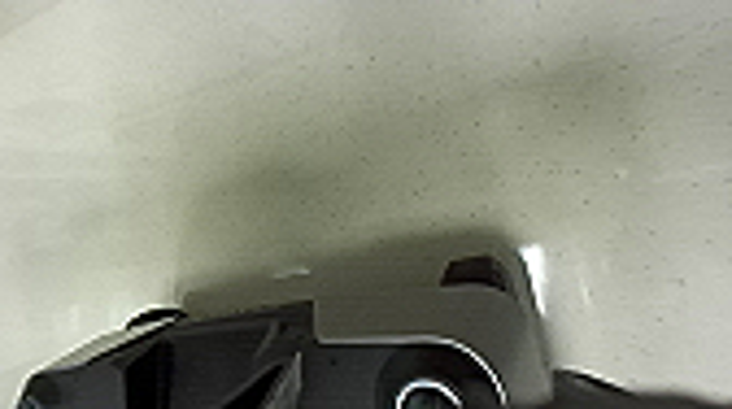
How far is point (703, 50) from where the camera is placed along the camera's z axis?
17.86 inches

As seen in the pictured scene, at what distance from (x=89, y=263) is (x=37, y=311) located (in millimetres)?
246

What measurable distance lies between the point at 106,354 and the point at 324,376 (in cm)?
32.3

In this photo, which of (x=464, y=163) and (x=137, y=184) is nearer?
(x=464, y=163)

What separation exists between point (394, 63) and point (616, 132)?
31.6cm

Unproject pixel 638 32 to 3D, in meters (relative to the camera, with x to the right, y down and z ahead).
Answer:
(0.332, -0.210, 0.477)

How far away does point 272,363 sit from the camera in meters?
0.34

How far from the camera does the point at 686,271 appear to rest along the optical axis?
1.507ft

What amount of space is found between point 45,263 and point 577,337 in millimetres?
1144

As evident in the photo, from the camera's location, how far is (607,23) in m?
0.49

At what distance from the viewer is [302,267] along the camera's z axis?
2.185 feet

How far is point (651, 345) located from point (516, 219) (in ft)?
0.70

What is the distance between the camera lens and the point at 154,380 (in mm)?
475

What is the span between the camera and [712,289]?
45.0cm

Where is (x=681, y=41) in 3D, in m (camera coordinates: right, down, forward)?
(0.372, -0.193, 0.461)

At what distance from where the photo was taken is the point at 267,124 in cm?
69.2

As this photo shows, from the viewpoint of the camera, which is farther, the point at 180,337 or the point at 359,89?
the point at 359,89

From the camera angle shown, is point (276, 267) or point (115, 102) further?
point (115, 102)

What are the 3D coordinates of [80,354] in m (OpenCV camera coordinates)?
(-0.376, 0.199, 0.519)

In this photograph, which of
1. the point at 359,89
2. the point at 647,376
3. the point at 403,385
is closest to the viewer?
the point at 403,385

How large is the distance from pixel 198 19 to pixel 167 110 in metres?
0.19

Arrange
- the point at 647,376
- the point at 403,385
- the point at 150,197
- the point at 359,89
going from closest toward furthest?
the point at 403,385 → the point at 647,376 → the point at 359,89 → the point at 150,197

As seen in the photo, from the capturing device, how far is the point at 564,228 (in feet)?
1.67
